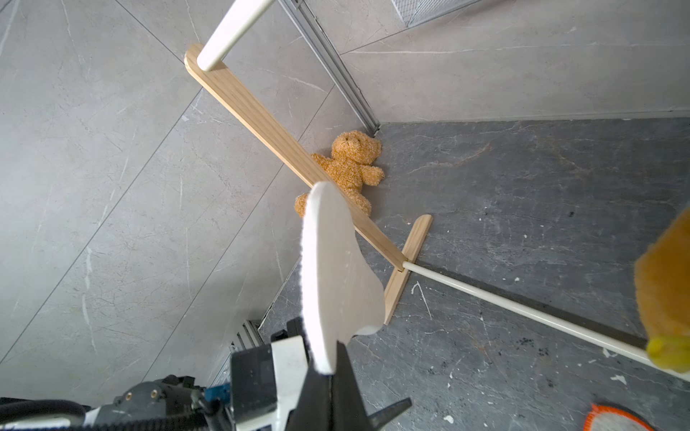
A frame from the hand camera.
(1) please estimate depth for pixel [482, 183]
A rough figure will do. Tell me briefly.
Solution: About 477 millimeters from the camera.
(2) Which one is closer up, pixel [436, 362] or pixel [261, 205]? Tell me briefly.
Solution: That's pixel [436, 362].
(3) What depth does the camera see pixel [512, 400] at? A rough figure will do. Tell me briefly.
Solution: The camera is 316 millimeters from pixel [512, 400].
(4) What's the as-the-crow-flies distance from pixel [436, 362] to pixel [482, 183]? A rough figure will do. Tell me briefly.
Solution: Approximately 321 millimeters.
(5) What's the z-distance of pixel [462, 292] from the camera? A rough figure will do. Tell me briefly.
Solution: Depth: 411 millimeters.
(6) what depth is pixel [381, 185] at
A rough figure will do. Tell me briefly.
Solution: 652 millimeters, roughly.
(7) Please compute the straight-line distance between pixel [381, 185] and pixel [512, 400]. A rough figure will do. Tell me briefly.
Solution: 463 millimeters or so.
